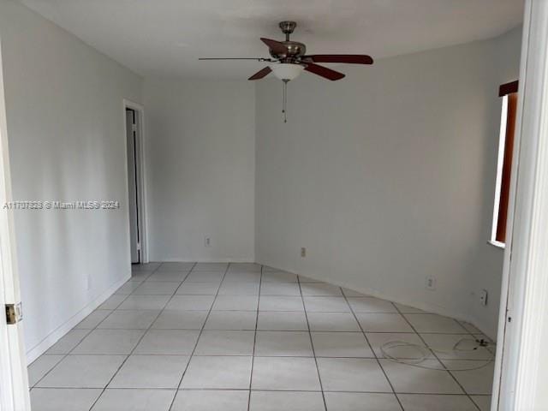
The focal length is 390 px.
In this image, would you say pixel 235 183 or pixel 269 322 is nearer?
pixel 269 322

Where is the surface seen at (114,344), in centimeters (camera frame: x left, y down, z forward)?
(124, 108, 304)

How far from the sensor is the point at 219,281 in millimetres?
4656

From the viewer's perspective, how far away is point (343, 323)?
349 cm

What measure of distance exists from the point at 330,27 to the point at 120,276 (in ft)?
11.2

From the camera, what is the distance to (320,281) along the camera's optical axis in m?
4.68

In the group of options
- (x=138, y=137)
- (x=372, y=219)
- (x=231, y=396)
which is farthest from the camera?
(x=138, y=137)

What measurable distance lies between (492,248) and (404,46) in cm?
189

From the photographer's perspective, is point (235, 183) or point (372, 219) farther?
point (235, 183)

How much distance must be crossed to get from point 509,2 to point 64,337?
3997 mm

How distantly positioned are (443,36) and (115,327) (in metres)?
3.65

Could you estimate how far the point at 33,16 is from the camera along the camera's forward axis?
273 centimetres

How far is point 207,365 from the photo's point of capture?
2.74 metres

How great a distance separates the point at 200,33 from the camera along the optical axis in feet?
10.4

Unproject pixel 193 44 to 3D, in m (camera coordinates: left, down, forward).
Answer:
(0.72, -1.44, 3.50)

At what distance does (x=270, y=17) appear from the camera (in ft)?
9.04

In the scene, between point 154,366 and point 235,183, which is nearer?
point 154,366

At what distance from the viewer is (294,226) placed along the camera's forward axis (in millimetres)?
4867

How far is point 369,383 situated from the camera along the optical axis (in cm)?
254

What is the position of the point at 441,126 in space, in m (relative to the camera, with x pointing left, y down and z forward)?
(-1.51, -0.71, 3.52)

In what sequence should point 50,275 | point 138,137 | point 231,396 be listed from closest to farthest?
point 231,396 < point 50,275 < point 138,137

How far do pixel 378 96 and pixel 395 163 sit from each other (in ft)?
2.34

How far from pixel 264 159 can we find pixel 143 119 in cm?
168
